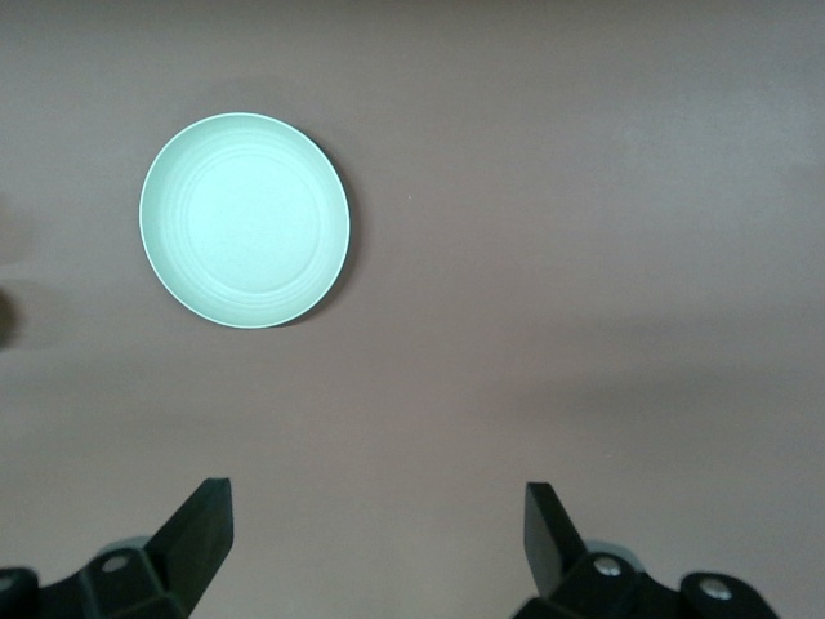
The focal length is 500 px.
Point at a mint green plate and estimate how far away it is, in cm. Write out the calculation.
Location: (245, 216)
Endpoints: (244, 114), (244, 326)
Size in pixels = 326 - 114 = 212 px
True size ≈ 22.8 cm
Depth = focal length · true size / size in pixels = 500 · 22.8 / 212 = 53.8 cm
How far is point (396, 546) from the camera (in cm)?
61.4
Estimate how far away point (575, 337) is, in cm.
56.5
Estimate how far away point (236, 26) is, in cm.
52.1
